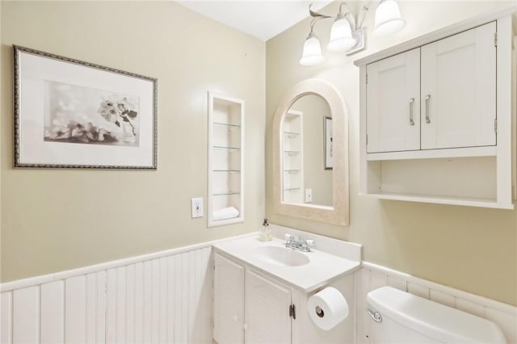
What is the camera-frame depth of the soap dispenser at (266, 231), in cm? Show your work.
Opposite edges: (265, 218), (265, 241)
Actual size across the line of sight ≈ 18.9 cm
Apparent size = 241 − 218 = 23 px
Focal length ≈ 250 px
Depth = focal length × actual size / apparent size = 250 × 18.9 / 23 = 205.4 cm
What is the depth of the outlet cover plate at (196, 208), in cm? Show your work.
Opposite edges: (196, 197), (197, 218)
Actual size across the line of sight ≈ 14.7 cm
Apparent size = √((197 − 196)² + (218 − 197)²) = 21 px
Depth = focal length × actual size / apparent size = 250 × 14.7 / 21 = 175.0 cm
